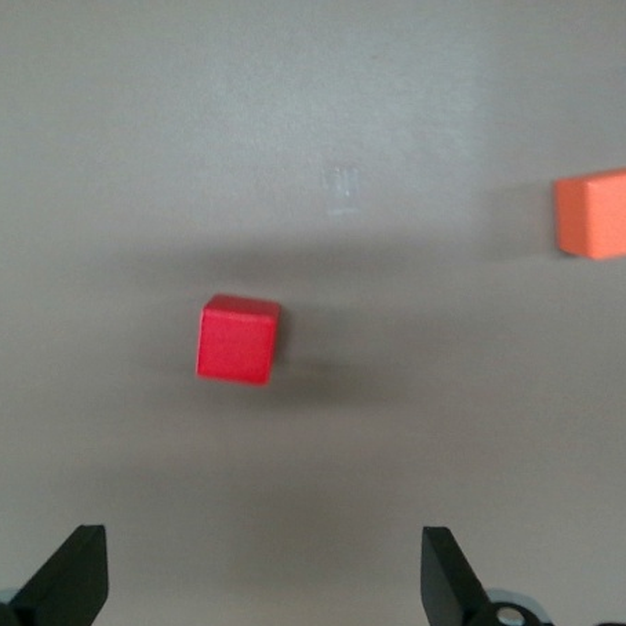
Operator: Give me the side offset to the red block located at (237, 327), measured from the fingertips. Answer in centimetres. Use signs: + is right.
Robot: -3.0
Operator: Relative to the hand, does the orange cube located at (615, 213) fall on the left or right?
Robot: right
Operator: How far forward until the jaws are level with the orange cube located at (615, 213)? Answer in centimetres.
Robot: 17.4
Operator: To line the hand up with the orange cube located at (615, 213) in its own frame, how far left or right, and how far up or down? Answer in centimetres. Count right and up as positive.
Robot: 20.5, 12.4
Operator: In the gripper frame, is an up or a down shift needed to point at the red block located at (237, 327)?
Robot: up
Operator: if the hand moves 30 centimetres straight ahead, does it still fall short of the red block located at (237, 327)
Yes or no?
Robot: No.
